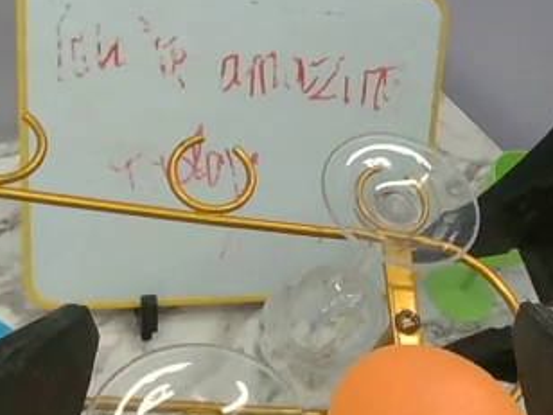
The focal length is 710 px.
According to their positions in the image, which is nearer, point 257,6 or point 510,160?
point 257,6

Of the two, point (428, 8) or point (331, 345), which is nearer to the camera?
point (331, 345)

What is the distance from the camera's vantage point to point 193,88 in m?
0.57

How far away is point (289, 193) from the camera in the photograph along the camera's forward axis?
2.013 feet

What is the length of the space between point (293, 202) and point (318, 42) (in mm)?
137

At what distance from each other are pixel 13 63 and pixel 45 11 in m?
0.14

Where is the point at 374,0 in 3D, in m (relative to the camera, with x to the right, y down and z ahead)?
(0.083, -0.175, 0.597)

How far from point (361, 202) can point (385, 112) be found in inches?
13.71

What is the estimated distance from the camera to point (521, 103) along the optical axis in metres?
0.89

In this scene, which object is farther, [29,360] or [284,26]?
[284,26]

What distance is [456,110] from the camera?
0.92 metres

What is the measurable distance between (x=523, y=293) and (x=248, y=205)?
330mm

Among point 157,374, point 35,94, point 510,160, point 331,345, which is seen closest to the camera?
point 157,374

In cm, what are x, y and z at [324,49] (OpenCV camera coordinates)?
(4.1, -13.2, 59.5)

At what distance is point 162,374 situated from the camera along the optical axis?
0.22 meters

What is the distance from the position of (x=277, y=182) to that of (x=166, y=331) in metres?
0.16

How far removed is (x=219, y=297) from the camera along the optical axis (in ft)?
2.02

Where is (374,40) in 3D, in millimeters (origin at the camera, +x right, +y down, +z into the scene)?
(85, -143, 604)

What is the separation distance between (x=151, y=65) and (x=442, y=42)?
0.833 feet

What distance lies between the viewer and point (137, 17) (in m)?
0.55

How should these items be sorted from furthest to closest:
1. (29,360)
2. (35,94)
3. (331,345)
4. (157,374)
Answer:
(35,94) → (331,345) → (157,374) → (29,360)

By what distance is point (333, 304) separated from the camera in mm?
351

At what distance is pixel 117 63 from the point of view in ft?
1.82
